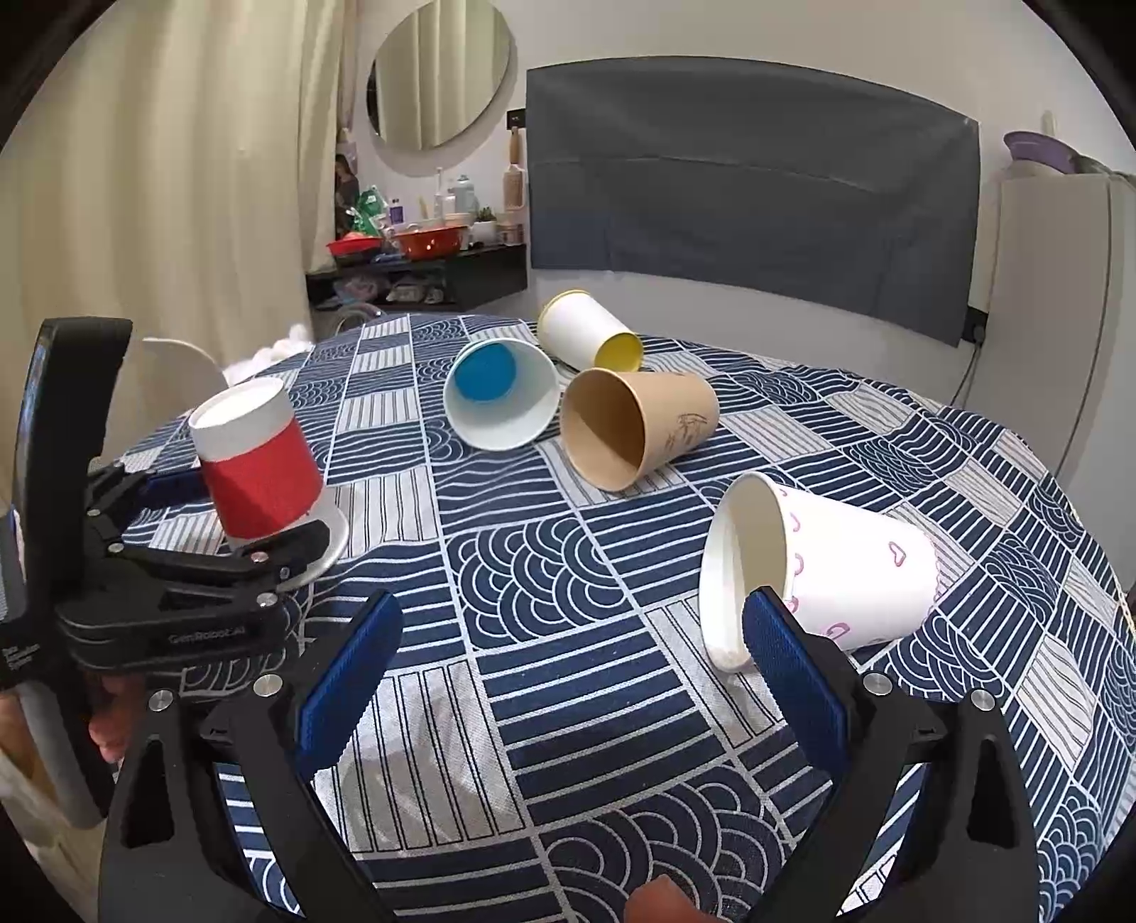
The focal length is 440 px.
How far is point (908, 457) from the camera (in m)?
0.288
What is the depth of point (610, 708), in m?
0.143
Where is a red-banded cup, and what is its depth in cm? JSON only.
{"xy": [258, 466], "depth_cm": 15.7}
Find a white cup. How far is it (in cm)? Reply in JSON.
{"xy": [853, 575], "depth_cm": 11.8}
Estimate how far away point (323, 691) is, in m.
0.068
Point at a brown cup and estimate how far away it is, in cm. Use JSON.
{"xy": [625, 424], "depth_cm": 28.8}
